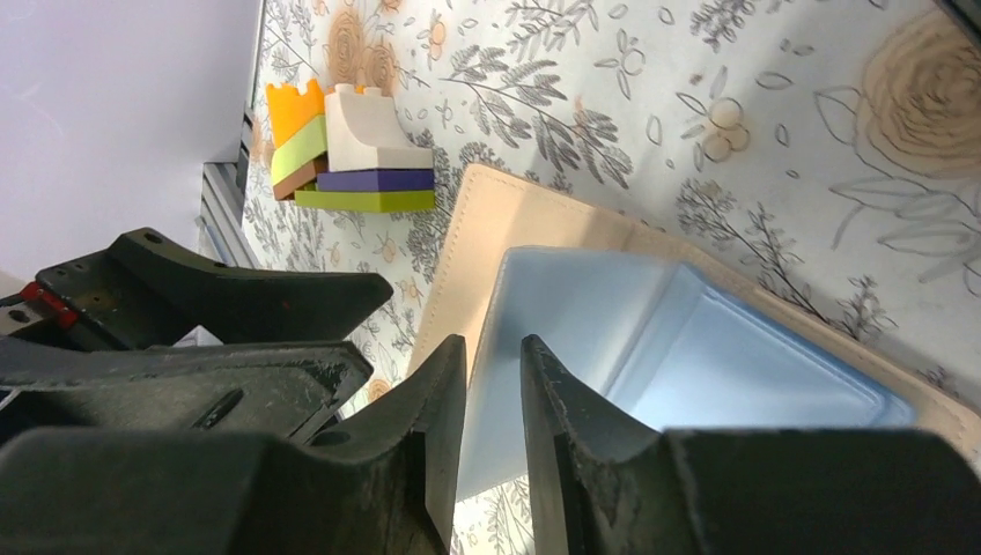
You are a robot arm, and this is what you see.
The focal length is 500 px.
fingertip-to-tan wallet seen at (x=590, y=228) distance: 62 millimeters
